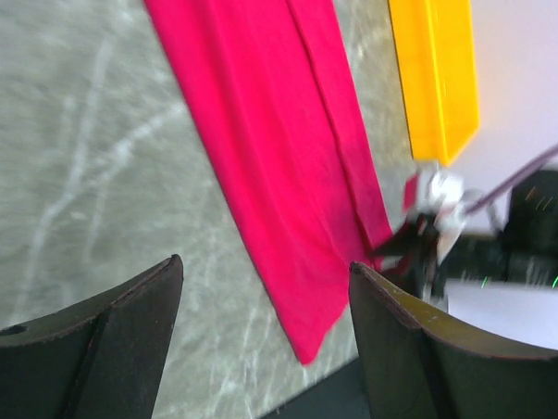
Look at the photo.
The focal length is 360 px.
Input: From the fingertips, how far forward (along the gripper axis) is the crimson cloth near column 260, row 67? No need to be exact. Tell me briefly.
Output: Roughly 26cm.
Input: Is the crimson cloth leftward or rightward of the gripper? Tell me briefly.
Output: The answer is left.
